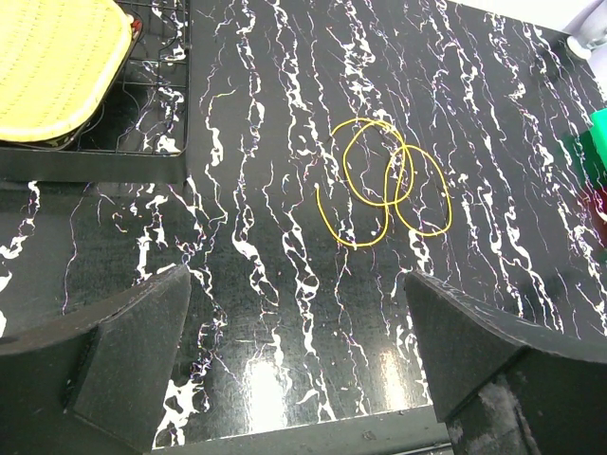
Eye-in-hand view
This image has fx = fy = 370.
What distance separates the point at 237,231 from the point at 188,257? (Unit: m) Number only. 0.058
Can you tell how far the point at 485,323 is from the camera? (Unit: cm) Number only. 9.1
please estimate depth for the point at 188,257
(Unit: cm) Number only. 36.8
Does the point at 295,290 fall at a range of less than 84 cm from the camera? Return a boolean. true
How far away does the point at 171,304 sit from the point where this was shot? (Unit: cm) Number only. 12.4
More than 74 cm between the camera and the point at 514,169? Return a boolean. false
